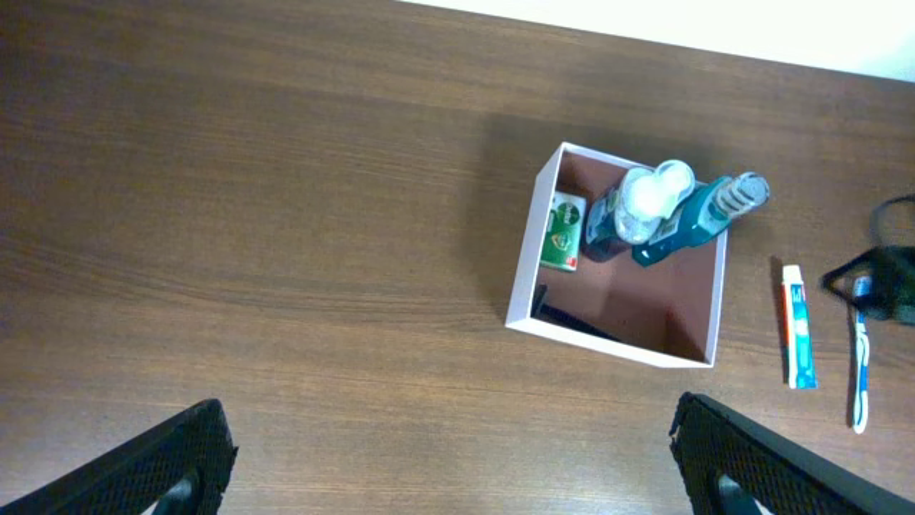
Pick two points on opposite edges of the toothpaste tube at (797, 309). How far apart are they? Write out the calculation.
Real size ≈ 15.0 cm
Endpoints: (795, 265), (803, 387)
Size in the image = √((803 - 795)² + (387 - 265)²) = 122 px
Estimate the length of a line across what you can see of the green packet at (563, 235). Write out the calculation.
Real size ≈ 9.0 cm
Endpoints: (557, 268), (572, 194)
Size in the image = √((572 - 557)² + (268 - 194)²) = 76 px
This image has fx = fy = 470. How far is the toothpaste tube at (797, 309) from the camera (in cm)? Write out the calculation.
Distance from the camera = focal length · real size / size in the image = 470 · 15.0 / 122 = 57.8 cm
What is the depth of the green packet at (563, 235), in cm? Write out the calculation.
Distance from the camera = focal length · real size / size in the image = 470 · 9.0 / 76 = 55.7 cm
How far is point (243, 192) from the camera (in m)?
0.524
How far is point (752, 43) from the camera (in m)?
0.635
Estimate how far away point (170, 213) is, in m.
0.509
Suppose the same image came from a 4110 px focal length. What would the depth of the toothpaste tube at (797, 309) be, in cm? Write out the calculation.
Distance from the camera = focal length · real size / size in the image = 4110 · 15.0 / 122 = 505.3 cm
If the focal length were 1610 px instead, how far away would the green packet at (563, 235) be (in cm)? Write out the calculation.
Distance from the camera = focal length · real size / size in the image = 1610 · 9.0 / 76 = 190.7 cm
